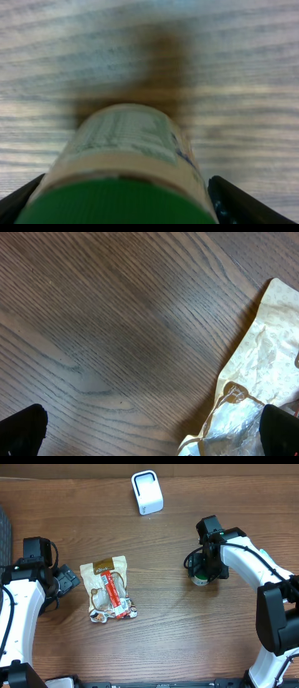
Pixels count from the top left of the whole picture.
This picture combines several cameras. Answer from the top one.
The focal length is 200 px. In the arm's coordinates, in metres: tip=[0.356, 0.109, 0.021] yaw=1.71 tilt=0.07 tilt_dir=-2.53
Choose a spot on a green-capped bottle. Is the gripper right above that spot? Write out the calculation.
Green-capped bottle: pixel (123, 156)
Going straight down, the gripper lands at: (134, 153)
Offset right in the picture ≈ -0.003 m
Offset up in the picture ≈ 0.028 m
Picture right, in the arm's axes = (cos(yaw), sin(yaw)) = (cos(1.71), sin(1.71)) = (-0.139, 0.990)
Picture up, in the arm's axes = (-sin(yaw), cos(yaw)) = (-0.990, -0.139)
Move = offset right * picture right + offset up * picture up = -0.003 * (-0.139, 0.990) + 0.028 * (-0.990, -0.139) = (-0.027, -0.007) m
Target = tip + move = (0.356, 0.109) + (-0.027, -0.007) = (0.329, 0.102) m
Distance to move = sqrt((-0.027)^2 + (-0.007)^2) = 0.028 m
Lined up (within 0.02 m)? 0.028 >= 0.02, so no
